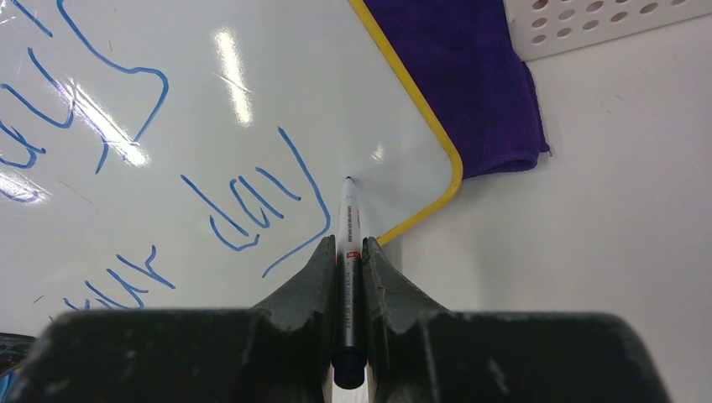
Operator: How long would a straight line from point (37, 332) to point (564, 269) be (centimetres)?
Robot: 35.7cm.
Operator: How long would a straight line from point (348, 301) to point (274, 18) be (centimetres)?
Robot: 13.9cm.
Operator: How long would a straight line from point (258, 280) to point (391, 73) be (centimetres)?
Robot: 15.6cm.
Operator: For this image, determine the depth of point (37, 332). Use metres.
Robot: 0.258m.
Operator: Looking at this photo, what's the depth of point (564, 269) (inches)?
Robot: 8.3in.
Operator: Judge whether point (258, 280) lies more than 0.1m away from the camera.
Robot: Yes.
